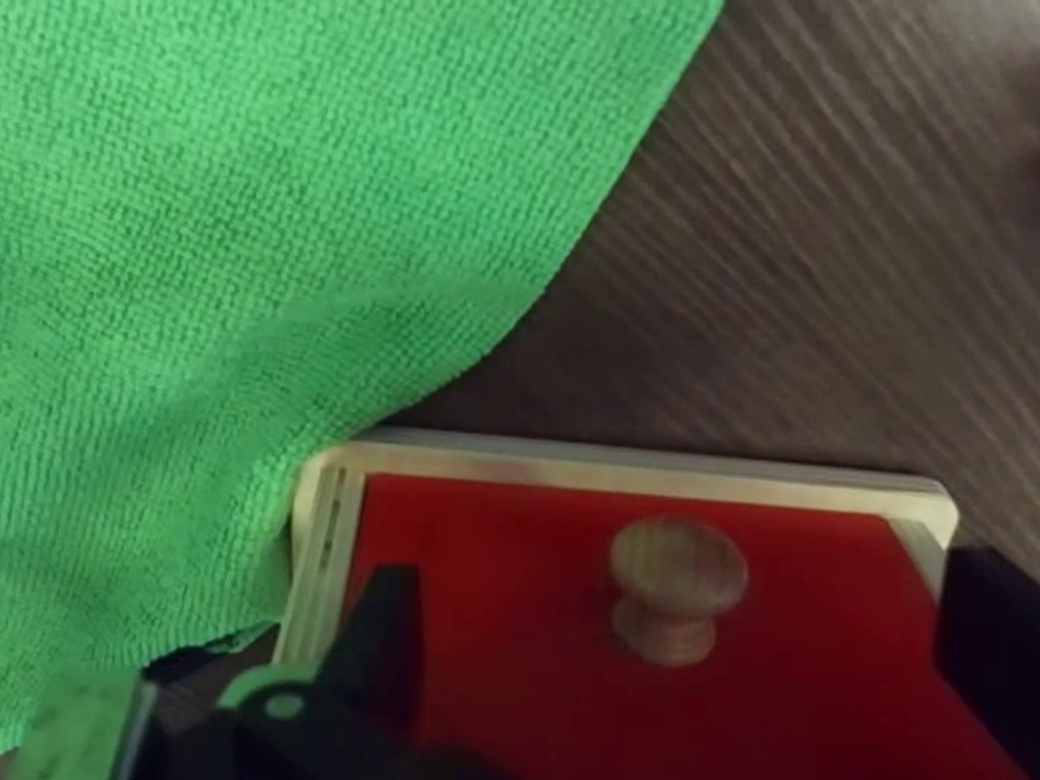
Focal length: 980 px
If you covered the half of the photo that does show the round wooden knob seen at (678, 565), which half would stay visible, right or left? left
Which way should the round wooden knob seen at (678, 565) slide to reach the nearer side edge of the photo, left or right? right
